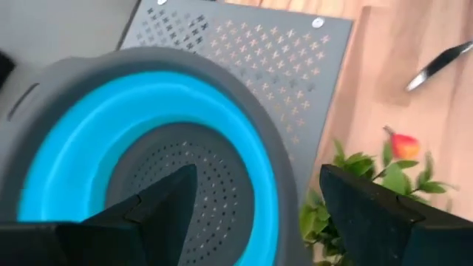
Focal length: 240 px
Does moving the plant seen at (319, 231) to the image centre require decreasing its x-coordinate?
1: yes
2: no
1
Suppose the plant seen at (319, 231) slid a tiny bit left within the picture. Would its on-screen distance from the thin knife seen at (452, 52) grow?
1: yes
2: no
1
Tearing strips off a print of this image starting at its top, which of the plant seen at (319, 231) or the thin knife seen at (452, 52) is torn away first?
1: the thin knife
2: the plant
1
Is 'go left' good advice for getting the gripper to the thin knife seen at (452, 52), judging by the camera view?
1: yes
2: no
2
